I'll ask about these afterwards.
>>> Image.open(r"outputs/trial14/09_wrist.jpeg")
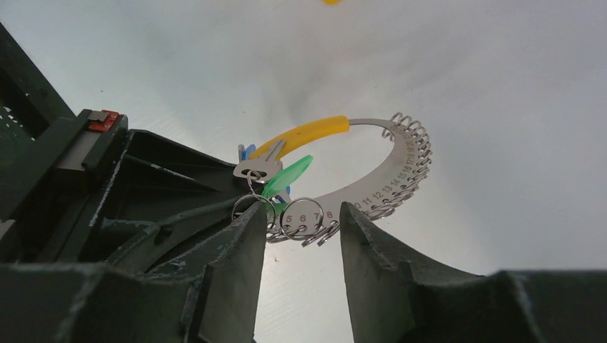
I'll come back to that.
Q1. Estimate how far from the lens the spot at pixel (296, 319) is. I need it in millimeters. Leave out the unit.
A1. 317

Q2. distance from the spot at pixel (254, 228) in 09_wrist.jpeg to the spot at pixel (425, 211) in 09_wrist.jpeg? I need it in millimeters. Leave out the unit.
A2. 230

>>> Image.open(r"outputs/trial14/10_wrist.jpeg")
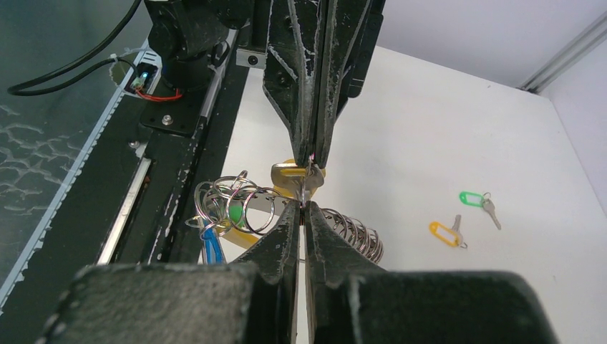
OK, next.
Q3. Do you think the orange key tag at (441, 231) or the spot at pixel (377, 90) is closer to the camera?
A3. orange key tag at (441, 231)

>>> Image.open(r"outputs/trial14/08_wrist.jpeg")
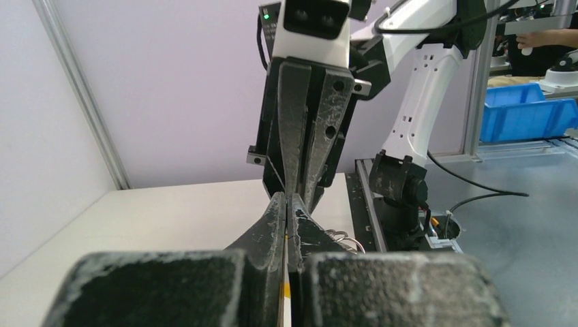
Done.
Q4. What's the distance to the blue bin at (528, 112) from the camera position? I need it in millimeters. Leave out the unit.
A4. 773

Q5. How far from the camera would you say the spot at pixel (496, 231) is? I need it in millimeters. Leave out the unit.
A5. 516

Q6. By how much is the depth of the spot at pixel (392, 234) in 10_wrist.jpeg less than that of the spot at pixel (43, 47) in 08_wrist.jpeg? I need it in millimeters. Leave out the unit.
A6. 273

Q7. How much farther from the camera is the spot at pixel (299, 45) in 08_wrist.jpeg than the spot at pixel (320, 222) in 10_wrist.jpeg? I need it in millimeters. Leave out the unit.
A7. 91

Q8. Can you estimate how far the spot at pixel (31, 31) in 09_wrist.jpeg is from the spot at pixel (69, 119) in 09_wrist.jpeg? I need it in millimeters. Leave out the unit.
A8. 185

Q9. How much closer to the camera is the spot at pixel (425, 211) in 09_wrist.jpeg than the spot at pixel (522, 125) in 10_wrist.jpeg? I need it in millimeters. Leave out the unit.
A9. 355

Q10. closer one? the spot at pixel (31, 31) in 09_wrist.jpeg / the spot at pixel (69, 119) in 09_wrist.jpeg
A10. spot at pixel (69, 119) in 09_wrist.jpeg

